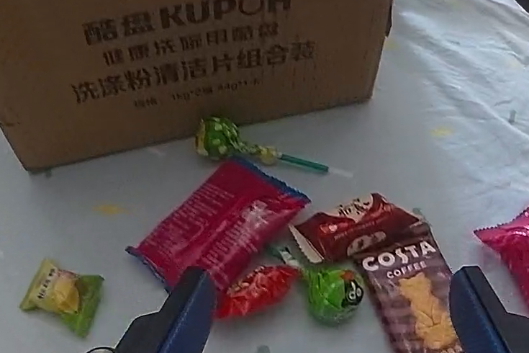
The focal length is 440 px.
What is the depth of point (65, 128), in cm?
21.4
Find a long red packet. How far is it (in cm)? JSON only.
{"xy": [222, 232], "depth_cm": 19.8}
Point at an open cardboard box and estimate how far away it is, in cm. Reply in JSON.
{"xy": [192, 15], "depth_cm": 19.5}
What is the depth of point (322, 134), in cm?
27.1
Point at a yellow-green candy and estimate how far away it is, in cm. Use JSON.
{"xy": [60, 292], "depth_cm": 17.1}
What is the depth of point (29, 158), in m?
0.218
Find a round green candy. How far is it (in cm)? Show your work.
Location: (332, 295)
Edges: (307, 296), (364, 295)
Span in pixels = √((364 − 307)² + (296 − 295)²) = 57 px
Real span ≈ 2.4 cm
Distance from the camera = focal length × real span ÷ span in pixels = 440 × 2.4 ÷ 57 = 18.5 cm
